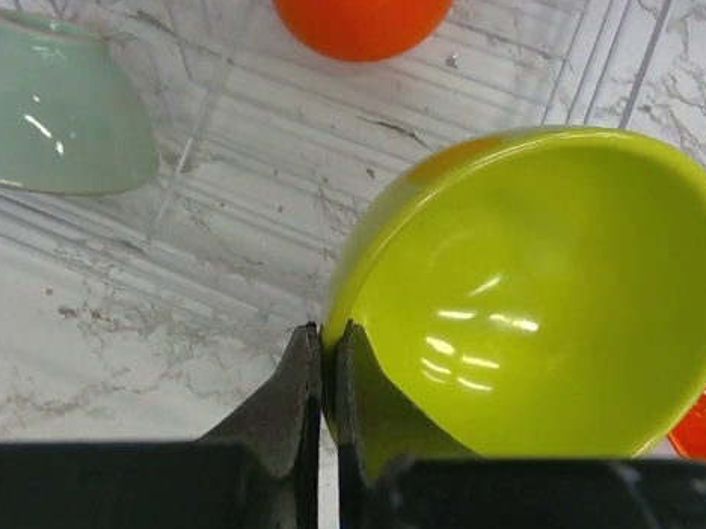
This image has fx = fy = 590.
shallower of the surface at [678, 272] and the surface at [281, 139]	the surface at [678, 272]
measured depth of the surface at [55, 357]	371 millimeters
nearest pick (the surface at [3, 407], the surface at [11, 146])	the surface at [11, 146]
viewer distance to the surface at [512, 107]	362 millimeters
the surface at [225, 171] z distance from camera	371 millimeters
d(the surface at [281, 139], the surface at [225, 171])	40 millimeters
